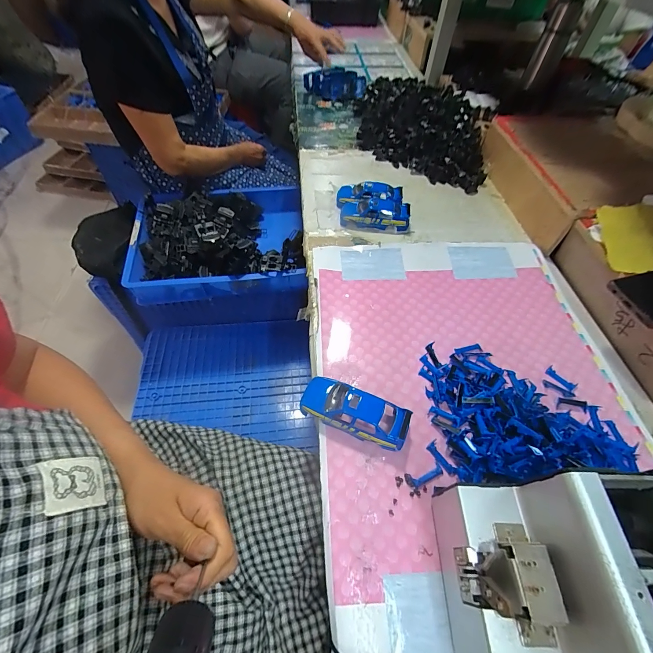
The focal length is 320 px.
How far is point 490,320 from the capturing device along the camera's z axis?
0.500 metres

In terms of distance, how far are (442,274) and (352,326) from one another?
0.195 metres

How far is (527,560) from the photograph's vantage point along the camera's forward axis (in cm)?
23.4

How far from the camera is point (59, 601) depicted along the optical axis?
0.671ft

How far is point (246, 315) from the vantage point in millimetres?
1028

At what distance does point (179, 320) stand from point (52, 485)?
834 mm

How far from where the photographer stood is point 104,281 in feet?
2.873

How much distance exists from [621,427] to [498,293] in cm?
23.9

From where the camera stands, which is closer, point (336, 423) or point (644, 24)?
point (336, 423)

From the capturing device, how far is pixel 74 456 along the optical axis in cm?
24.4

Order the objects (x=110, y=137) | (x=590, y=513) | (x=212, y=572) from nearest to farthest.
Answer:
1. (x=590, y=513)
2. (x=212, y=572)
3. (x=110, y=137)

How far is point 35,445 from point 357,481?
0.938 feet

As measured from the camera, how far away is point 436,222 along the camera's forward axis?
63.1 centimetres

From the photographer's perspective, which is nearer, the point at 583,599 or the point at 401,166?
the point at 583,599

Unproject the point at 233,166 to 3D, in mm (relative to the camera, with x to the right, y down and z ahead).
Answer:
(-292, -504, 1020)

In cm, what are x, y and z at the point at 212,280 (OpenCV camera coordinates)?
(-27.5, -11.1, 78.0)

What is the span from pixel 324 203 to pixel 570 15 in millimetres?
703

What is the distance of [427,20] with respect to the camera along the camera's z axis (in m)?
1.238

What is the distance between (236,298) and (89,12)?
704 mm

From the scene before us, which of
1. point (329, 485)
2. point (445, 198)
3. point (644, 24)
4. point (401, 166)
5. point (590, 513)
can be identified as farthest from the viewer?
point (644, 24)

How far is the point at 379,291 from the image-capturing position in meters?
0.524

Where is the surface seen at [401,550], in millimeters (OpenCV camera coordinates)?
(75, 224, 323)

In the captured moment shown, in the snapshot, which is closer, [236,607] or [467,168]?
[236,607]
